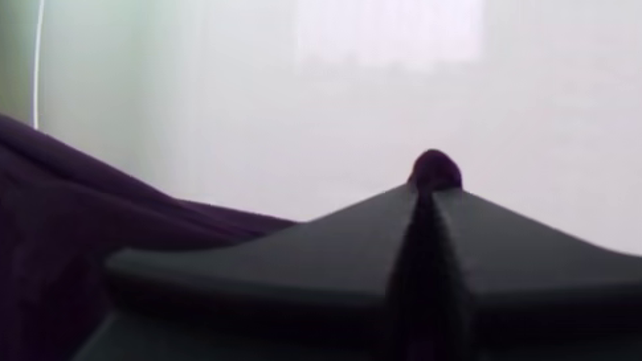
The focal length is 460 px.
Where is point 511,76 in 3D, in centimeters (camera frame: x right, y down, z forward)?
(31.0, -16.6, 68.1)

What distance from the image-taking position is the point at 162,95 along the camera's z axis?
95.8cm

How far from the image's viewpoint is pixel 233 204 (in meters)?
0.94

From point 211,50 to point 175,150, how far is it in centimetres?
23.4

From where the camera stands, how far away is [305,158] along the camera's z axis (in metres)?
0.85

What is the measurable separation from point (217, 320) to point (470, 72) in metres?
0.73

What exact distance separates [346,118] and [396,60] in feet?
0.45

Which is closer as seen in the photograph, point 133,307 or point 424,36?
point 133,307

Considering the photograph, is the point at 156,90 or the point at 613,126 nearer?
the point at 613,126

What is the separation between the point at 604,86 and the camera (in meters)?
0.63

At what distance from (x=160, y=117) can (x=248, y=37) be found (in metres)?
0.29

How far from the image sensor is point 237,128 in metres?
0.90

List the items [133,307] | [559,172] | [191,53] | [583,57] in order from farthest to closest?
[191,53] > [559,172] > [583,57] > [133,307]

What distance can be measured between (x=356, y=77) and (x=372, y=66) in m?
0.03

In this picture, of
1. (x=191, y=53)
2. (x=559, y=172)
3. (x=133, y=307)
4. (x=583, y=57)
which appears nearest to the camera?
(x=133, y=307)

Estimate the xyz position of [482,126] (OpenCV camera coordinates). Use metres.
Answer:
(0.267, -0.087, 0.720)

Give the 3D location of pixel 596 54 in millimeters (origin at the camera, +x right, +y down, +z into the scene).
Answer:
(444, -192, 619)

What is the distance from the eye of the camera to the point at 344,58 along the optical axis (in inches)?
30.77

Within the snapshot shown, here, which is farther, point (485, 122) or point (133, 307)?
point (485, 122)

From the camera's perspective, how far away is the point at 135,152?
102.4 cm

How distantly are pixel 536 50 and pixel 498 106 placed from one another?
0.372 ft

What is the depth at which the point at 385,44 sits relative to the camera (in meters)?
0.75

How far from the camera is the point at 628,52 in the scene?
596 mm
